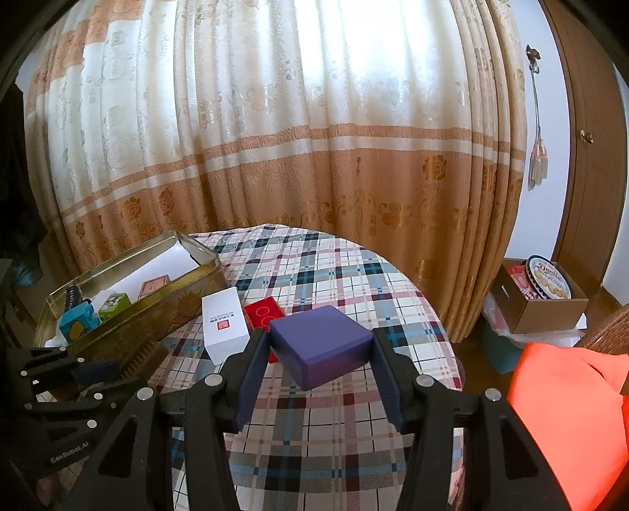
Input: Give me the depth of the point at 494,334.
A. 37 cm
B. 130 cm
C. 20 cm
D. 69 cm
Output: D
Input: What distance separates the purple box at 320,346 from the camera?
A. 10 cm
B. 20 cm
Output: A
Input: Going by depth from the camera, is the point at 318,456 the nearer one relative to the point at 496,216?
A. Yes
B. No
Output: A
